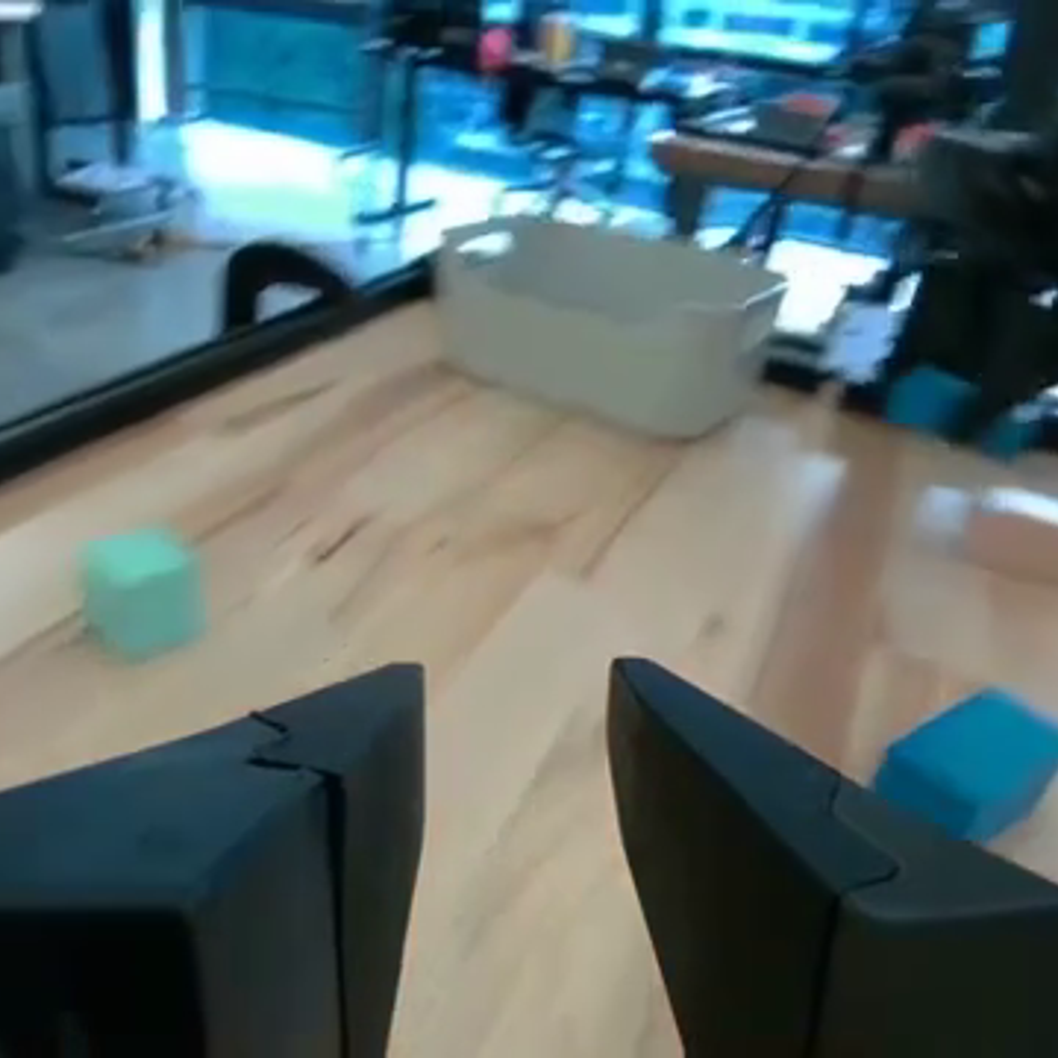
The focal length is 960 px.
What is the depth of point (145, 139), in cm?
441.1
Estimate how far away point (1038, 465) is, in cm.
56.8
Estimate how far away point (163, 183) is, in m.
3.853
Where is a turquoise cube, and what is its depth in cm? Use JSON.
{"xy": [145, 612], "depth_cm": 32.5}
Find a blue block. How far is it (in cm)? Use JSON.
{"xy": [968, 768], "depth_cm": 27.3}
